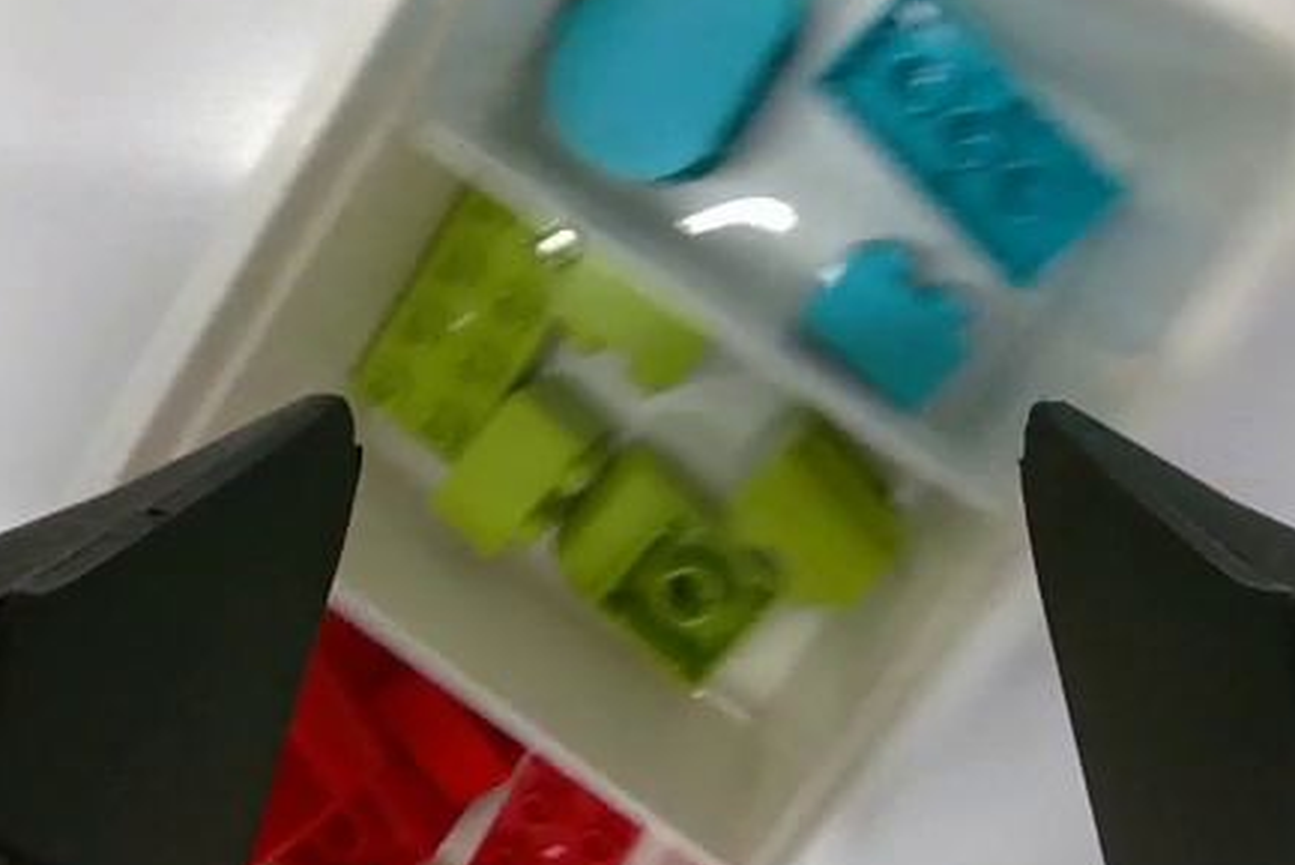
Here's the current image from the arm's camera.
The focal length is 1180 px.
If the cyan-blue legos @ (973,133) had been mistakenly moved to exactly where the red legos @ (435,797) is, which way would it need to go back in the image, right or left?
A) left
B) right
B
If you convert top-origin pixel y to y-up coordinates using y' = height - y, which has the larger y', the cyan-blue legos @ (973,133) or the red legos @ (435,797)?
A) the cyan-blue legos
B) the red legos
A
Which object has less sideways clearance from the picture's left border, the red legos @ (435,797) or the cyan-blue legos @ (973,133)?
A) the red legos
B) the cyan-blue legos
A
